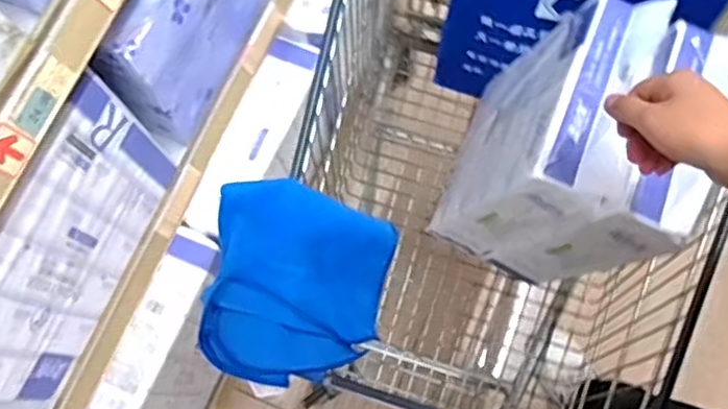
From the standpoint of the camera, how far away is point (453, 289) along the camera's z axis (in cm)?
95.8

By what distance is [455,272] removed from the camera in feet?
3.17

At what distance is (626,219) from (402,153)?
42.8 centimetres

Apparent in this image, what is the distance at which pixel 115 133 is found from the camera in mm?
750

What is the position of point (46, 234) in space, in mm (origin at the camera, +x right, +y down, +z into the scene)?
(-333, 31, 698)

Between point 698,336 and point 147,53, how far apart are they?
4.004ft

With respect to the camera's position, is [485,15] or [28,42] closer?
[28,42]

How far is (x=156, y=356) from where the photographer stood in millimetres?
975

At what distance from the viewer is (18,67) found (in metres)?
0.56

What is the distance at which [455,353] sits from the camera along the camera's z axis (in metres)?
0.93

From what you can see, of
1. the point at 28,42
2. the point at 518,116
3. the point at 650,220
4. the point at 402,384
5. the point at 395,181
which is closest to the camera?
the point at 28,42

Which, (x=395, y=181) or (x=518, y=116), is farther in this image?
(x=395, y=181)

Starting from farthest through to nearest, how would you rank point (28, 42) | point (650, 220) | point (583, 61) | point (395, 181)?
1. point (395, 181)
2. point (583, 61)
3. point (650, 220)
4. point (28, 42)

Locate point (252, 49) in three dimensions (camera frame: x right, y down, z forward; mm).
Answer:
(-169, -236, 1015)

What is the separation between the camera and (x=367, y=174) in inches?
40.70

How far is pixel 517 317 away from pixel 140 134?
0.57 metres

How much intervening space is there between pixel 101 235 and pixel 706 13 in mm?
771

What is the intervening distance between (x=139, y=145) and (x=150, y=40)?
13.3 centimetres

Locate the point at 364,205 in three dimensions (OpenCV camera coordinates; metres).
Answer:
(0.001, 0.001, 1.003)

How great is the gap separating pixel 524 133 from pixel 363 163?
33.4 cm

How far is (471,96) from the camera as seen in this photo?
3.433 feet

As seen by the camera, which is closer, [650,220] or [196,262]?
[650,220]

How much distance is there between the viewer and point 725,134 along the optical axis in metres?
0.47
